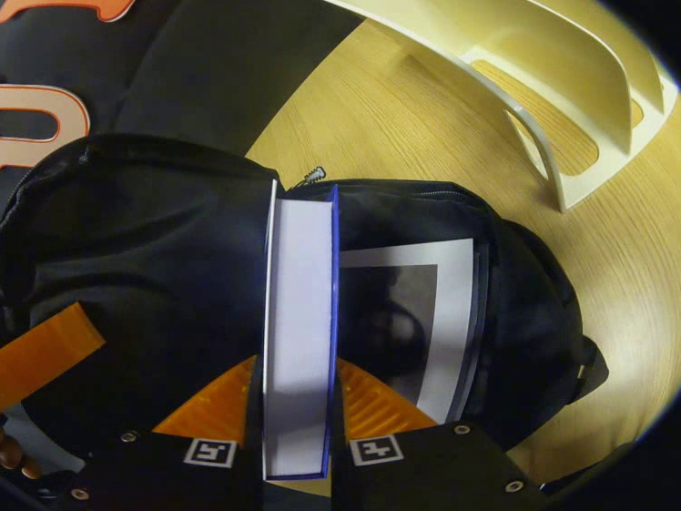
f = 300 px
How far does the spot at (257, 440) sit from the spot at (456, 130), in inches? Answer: About 12.6 inches.
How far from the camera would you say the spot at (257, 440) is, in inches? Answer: About 2.9 inches.
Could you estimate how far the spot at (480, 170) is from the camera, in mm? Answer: About 244 millimetres.
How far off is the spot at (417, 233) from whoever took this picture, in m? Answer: About 0.250 metres.
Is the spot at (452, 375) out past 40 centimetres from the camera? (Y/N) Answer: N.
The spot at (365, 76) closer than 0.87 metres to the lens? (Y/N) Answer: Y.
